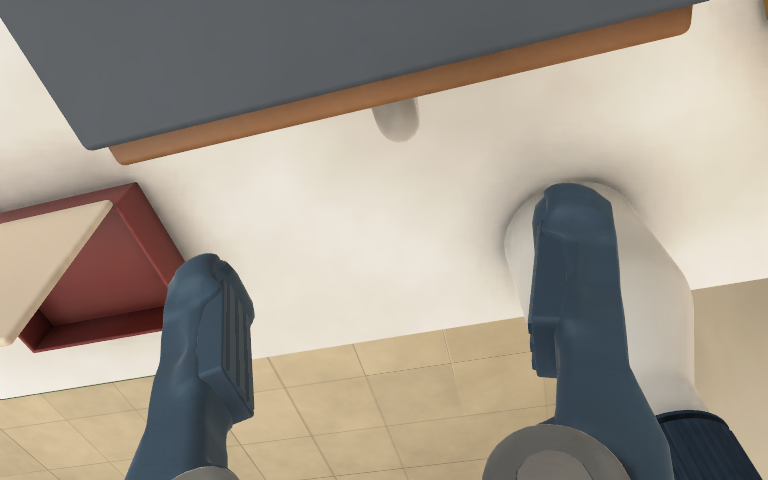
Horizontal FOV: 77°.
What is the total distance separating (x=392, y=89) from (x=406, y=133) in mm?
46

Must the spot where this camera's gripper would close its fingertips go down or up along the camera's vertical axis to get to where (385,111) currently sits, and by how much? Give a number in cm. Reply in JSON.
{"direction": "up", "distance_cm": 4.2}

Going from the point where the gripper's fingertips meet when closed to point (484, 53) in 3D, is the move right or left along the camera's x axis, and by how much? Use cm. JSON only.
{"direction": "right", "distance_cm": 2.1}

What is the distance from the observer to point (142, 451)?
0.081 metres

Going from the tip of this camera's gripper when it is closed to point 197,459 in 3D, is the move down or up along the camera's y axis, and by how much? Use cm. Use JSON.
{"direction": "down", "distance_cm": 3.2}

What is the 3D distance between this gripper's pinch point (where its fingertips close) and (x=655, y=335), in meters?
0.151

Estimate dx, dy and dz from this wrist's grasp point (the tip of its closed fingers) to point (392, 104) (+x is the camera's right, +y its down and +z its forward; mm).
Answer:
(3, -44, 22)

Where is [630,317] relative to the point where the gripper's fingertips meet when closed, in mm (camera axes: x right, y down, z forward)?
(109, 31, 92)

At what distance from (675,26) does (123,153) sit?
128mm

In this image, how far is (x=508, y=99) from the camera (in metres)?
0.267

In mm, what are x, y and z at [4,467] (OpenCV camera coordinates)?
(-1632, 979, 2090)

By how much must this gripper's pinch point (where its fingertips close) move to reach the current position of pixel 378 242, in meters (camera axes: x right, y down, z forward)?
(-0.003, -0.002, 0.201)

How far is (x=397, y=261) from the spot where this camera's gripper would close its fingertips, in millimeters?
210

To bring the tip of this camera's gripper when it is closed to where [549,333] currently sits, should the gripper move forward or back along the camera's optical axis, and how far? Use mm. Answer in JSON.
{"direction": "back", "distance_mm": 39}

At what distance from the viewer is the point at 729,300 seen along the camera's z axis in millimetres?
951

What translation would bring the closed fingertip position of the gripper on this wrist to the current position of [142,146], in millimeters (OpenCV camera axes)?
(-59, -26, -4)

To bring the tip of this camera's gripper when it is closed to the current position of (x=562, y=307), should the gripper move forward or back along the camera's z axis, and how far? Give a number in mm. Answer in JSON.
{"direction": "back", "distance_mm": 40}

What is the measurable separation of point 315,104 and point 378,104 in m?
0.015

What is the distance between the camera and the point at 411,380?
170.5cm

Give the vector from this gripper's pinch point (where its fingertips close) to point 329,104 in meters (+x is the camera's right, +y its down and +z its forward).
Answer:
(-0.012, -0.035, -0.011)
